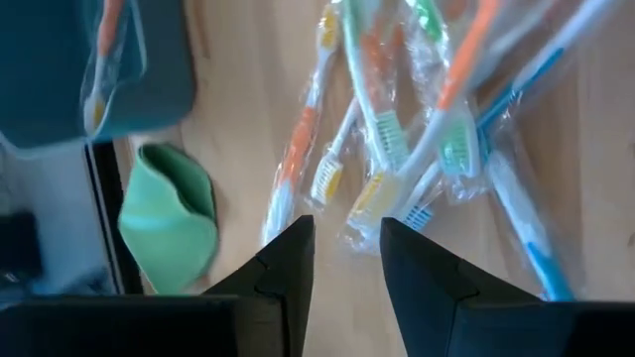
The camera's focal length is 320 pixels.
[request] I need the distance between the fingertips and the green cloth near x=169, y=231. A rough figure will do.
[reply] About 215 mm.
